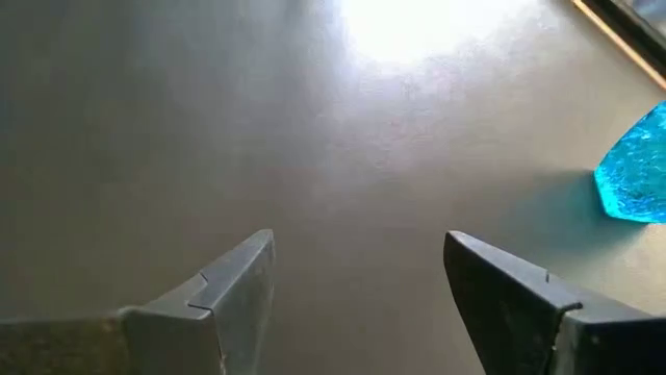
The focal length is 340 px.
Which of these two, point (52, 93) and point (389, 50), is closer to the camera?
point (52, 93)

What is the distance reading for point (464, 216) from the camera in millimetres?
226

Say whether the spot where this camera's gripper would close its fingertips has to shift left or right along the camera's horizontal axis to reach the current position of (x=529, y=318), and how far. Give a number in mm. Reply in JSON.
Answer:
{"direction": "right", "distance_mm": 28}

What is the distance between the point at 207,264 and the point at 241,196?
4.3cm

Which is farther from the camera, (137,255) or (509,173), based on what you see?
(509,173)

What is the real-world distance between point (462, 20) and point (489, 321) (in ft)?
1.07

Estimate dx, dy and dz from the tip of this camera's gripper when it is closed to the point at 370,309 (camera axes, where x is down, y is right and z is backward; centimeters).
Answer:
(4.9, 0.7, -7.7)

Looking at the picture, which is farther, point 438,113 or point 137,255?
point 438,113

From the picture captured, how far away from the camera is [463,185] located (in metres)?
0.24

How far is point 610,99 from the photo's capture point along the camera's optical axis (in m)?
0.32

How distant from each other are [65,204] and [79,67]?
0.10 meters

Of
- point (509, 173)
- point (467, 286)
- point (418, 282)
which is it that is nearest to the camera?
point (467, 286)

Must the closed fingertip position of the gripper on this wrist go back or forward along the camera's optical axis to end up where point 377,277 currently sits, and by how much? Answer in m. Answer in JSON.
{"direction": "forward", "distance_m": 0.087}

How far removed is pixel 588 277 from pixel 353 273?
16.1cm

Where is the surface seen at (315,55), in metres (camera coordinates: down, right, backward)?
(-0.104, -0.019, -0.266)

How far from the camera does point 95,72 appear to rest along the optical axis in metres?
0.22

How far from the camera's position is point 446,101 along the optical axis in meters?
0.27

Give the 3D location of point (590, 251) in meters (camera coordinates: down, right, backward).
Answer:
(0.045, 0.175, -0.233)

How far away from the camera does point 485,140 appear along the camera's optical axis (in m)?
0.26

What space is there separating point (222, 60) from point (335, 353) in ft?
0.69

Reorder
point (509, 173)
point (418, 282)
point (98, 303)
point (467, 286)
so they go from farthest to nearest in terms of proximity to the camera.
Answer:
point (509, 173)
point (418, 282)
point (98, 303)
point (467, 286)

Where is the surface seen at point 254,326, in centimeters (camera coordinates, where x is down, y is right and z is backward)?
(3.5, -2.1, -8.4)

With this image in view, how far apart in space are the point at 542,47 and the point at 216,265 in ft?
1.25

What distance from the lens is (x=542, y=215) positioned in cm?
23.9

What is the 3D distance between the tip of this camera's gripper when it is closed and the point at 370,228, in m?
0.10

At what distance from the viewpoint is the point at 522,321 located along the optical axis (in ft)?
0.23

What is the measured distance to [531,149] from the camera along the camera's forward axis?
26.7 cm
